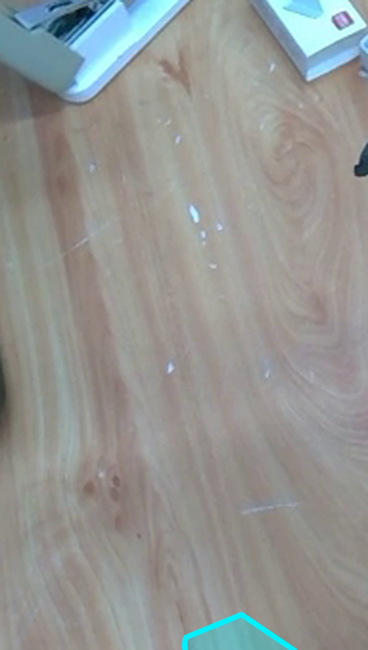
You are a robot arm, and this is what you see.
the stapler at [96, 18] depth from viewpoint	382 mm.
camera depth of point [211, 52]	396 mm.
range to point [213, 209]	365 mm.
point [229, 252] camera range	356 mm.
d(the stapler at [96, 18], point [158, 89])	39 mm.
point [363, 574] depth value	293 mm.
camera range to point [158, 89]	395 mm.
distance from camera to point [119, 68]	401 mm.
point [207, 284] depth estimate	352 mm.
